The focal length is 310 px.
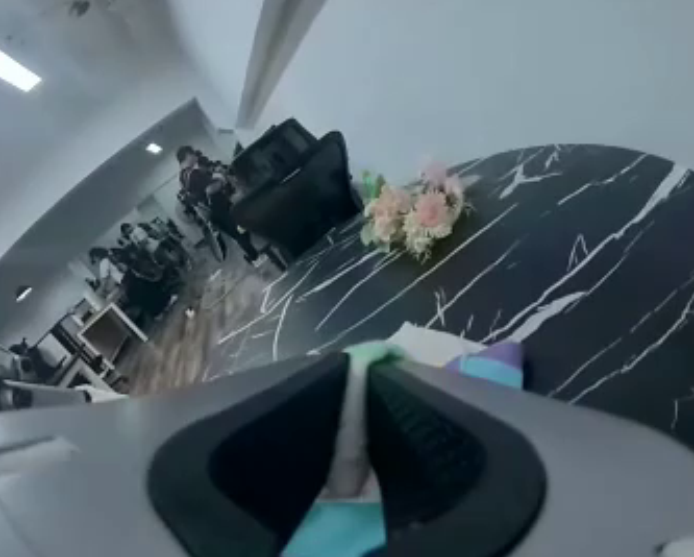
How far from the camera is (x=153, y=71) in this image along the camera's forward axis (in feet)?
9.772

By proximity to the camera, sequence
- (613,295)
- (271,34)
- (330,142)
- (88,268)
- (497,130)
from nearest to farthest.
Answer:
1. (613,295)
2. (497,130)
3. (330,142)
4. (271,34)
5. (88,268)

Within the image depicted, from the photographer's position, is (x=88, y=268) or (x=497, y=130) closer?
(x=497, y=130)

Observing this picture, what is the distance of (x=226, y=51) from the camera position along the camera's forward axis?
5.636 feet

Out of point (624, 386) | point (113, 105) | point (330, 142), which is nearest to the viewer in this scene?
point (624, 386)

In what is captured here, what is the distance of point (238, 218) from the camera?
1101 mm

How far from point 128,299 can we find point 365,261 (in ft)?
15.749

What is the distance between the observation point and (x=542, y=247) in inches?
12.00

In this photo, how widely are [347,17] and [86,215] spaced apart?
4.862m

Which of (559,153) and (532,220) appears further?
(559,153)

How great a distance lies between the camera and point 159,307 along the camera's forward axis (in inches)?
172.77

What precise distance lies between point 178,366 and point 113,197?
9.620 ft

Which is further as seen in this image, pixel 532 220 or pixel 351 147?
pixel 351 147

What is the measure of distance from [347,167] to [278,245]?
43.6 centimetres

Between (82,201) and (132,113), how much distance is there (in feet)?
5.491

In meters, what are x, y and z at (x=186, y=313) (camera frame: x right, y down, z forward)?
(-2.051, 0.514, 3.910)

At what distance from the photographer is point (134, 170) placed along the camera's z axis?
3950 mm

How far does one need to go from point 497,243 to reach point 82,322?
537.8 centimetres

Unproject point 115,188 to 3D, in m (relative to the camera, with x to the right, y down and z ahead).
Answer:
(-3.427, -1.147, 3.928)

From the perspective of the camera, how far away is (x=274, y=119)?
2491mm

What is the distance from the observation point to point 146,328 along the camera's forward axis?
4.298m

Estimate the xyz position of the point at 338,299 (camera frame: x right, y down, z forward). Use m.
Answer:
(-0.013, 0.033, 0.502)

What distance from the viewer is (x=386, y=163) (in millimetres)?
1501
